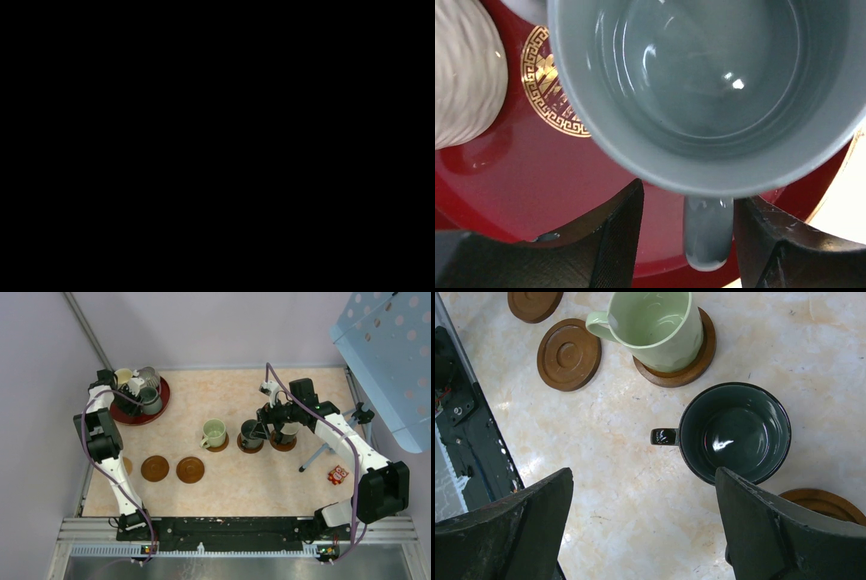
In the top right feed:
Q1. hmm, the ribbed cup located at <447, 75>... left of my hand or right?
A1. Left for the ribbed cup located at <447, 75>.

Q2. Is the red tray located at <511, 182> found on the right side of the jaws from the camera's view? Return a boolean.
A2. False

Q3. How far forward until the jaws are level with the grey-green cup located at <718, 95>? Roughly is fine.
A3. 1 cm in the pointing direction.

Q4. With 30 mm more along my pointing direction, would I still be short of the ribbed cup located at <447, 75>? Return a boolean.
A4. False

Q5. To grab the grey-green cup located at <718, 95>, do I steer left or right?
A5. Confirmed: right.

